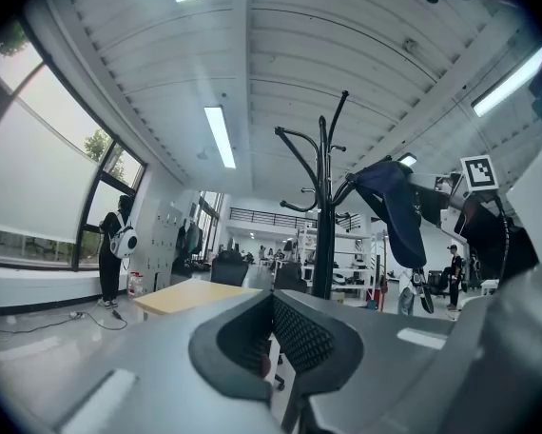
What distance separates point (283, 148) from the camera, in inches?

Maybe 88.0 inches.

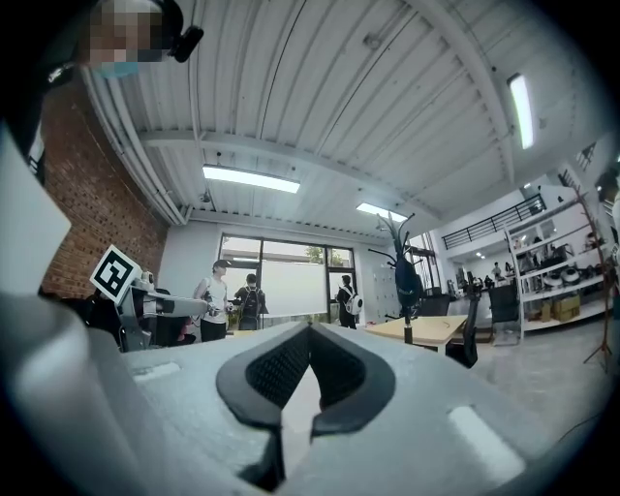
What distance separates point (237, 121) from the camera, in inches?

Maybe 45.0 inches.

